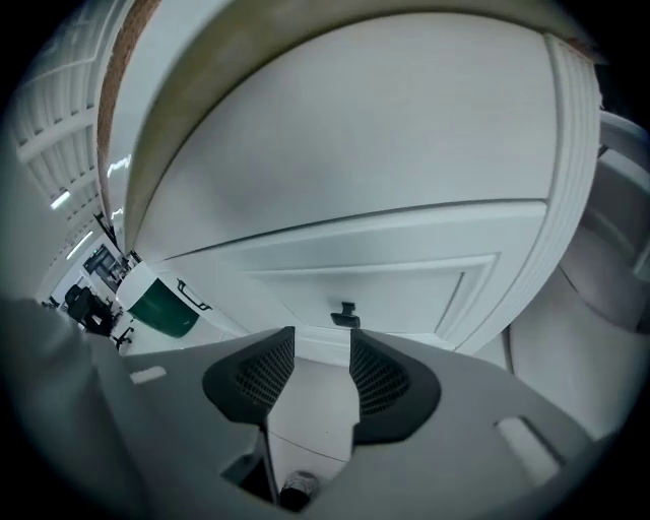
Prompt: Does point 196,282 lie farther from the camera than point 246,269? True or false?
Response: True.

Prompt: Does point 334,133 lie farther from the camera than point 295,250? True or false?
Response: False.

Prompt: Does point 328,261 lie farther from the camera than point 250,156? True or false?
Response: True.

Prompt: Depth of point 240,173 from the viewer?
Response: Roughly 88 mm.

